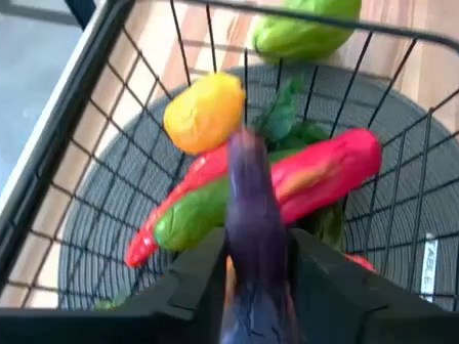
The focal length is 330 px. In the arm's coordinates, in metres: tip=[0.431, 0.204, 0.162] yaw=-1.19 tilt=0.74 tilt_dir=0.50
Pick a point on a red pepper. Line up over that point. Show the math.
Red pepper: at (208, 167)
Spot straight below the gripper: (263, 245)
Offset right in the picture ≈ -0.043 m
Offset up in the picture ≈ 0.087 m
Picture right, in the arm's axes = (cos(yaw), sin(yaw)) = (cos(-1.19), sin(-1.19)) = (0.372, -0.928)
Picture up, in the arm's axes = (-sin(yaw), cos(yaw)) = (0.928, 0.372)
Move = offset right × picture right + offset up × picture up = -0.043 × (0.372, -0.928) + 0.087 × (0.928, 0.372) = (0.065, 0.072) m
New position = tip + move = (0.431, 0.204) + (0.065, 0.072) = (0.496, 0.276) m
Distance to move = √(0.065² + 0.072²) = 0.097 m
Already lined up (within 0.02 m)? 0.097 ≥ 0.02, so no
